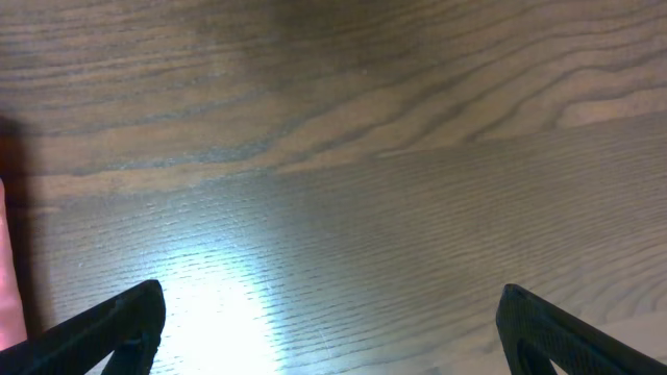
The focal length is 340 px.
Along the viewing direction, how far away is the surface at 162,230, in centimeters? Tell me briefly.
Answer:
The surface at 162,230 lies at roughly 22.8 centimeters from the camera.
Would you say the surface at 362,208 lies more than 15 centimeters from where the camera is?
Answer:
Yes
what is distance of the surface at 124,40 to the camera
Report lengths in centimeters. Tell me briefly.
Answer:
Along the camera's viewing axis, the surface at 124,40 is 20.8 centimeters out.
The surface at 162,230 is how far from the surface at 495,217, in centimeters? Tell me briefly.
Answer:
Between the surface at 495,217 and the surface at 162,230, the distance is 24.7 centimeters.
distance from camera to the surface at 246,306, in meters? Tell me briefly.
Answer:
In camera coordinates, the surface at 246,306 has a depth of 0.245 meters.
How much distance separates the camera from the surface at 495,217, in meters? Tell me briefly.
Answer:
In camera coordinates, the surface at 495,217 has a depth of 0.266 meters.
